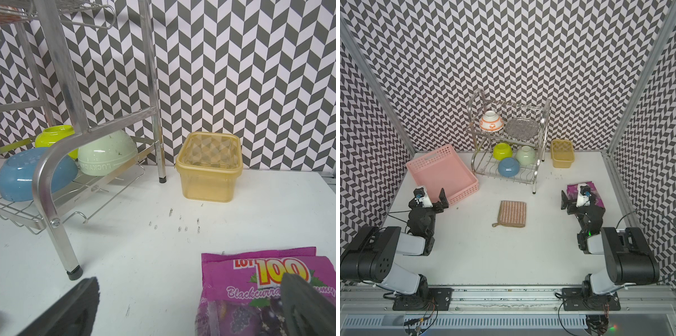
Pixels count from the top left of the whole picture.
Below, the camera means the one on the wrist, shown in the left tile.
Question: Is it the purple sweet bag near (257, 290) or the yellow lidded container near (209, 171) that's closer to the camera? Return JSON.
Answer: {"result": "purple sweet bag"}

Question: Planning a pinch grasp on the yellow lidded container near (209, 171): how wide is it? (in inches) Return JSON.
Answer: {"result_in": 4.3}

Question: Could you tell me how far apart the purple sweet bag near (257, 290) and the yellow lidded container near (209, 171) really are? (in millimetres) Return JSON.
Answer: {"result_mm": 169}

